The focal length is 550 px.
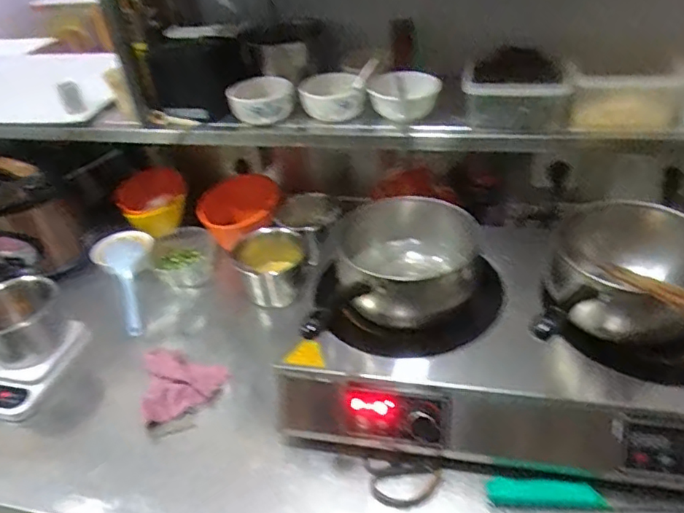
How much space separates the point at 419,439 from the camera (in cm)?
71.3

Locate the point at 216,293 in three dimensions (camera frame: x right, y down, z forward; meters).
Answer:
(-0.258, 0.076, 1.134)

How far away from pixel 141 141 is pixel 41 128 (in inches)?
6.55

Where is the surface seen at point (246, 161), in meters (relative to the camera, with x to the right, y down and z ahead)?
(-0.202, -0.202, 1.173)

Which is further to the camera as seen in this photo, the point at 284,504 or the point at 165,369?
the point at 165,369

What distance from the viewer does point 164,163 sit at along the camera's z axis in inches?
48.48

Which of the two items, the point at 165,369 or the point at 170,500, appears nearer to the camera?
the point at 170,500

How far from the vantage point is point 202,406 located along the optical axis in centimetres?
84.3

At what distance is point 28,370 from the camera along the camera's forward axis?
88.7 cm

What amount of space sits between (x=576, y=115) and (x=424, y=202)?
0.881 ft

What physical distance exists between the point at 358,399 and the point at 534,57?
62.7cm

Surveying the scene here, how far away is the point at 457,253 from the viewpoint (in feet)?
2.664

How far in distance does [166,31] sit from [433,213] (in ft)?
1.940

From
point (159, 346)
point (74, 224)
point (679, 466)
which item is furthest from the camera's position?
point (74, 224)

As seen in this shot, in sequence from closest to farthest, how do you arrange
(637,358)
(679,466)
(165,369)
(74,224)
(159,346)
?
1. (679,466)
2. (637,358)
3. (165,369)
4. (159,346)
5. (74,224)

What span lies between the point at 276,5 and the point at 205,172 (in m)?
0.415

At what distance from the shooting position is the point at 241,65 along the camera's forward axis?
1.152 metres

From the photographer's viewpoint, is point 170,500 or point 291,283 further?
point 291,283

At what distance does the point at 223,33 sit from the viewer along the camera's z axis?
1014 mm

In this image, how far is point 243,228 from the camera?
3.575 feet

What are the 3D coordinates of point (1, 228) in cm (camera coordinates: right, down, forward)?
(-62.6, -5.2, 101.7)

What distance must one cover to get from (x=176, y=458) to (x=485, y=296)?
0.498 meters

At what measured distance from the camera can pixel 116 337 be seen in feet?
3.179
